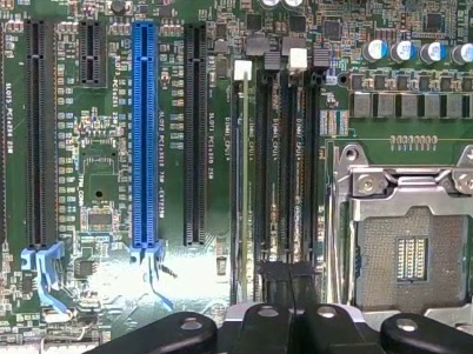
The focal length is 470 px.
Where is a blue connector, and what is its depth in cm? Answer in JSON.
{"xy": [145, 108], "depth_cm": 18.7}
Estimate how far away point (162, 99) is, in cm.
19.3
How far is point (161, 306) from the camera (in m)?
0.197
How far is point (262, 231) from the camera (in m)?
0.199
